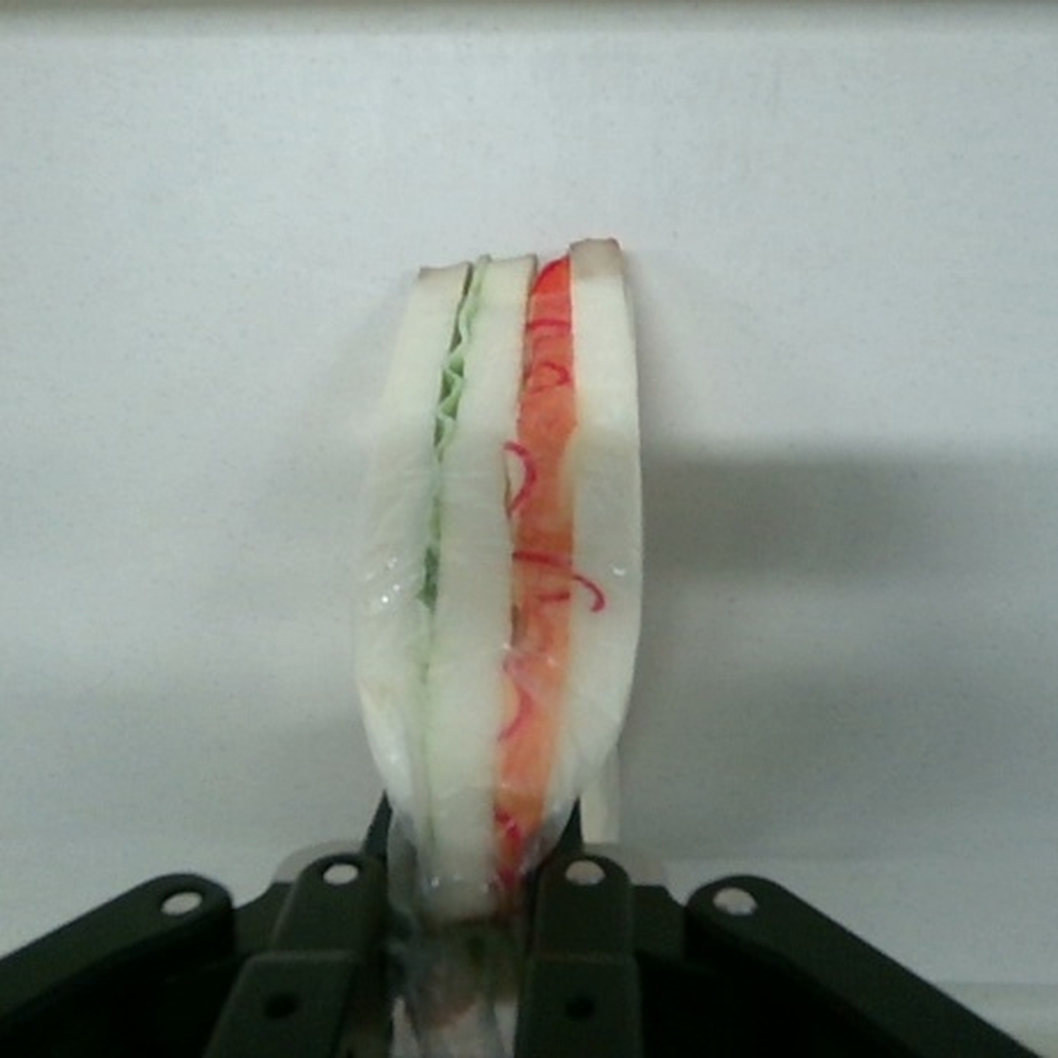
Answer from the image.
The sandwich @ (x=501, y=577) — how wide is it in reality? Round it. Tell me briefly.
roughly 2 inches
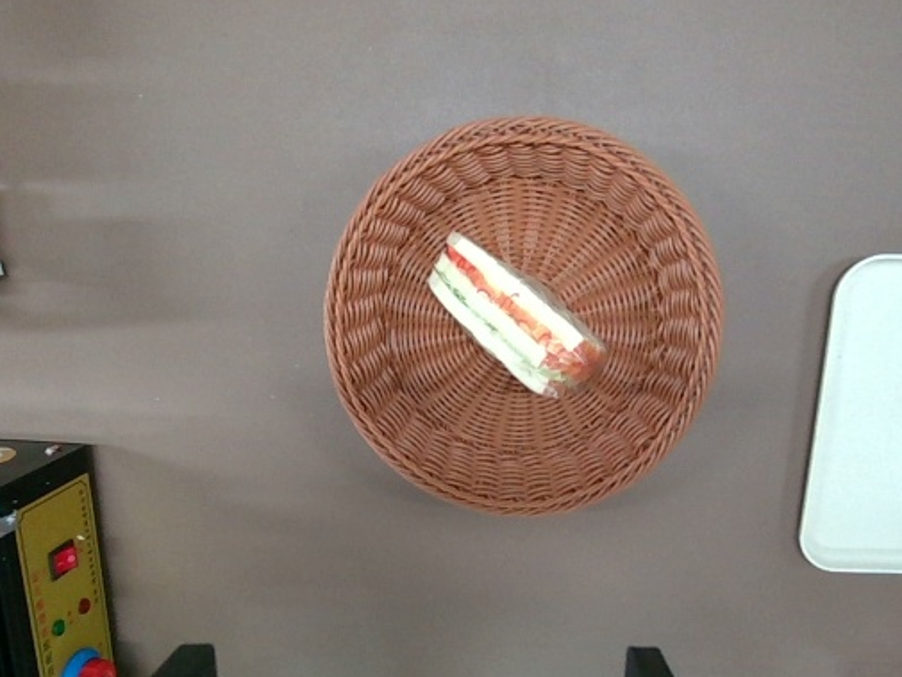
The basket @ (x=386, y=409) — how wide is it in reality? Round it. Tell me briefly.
roughly 11 inches
